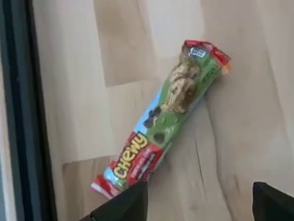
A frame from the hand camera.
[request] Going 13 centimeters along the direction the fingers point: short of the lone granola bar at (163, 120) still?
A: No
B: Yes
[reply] A
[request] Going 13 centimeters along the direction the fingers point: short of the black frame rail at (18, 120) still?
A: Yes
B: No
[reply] B
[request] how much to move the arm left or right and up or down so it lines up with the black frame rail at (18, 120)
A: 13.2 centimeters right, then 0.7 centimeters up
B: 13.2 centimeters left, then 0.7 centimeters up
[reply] B
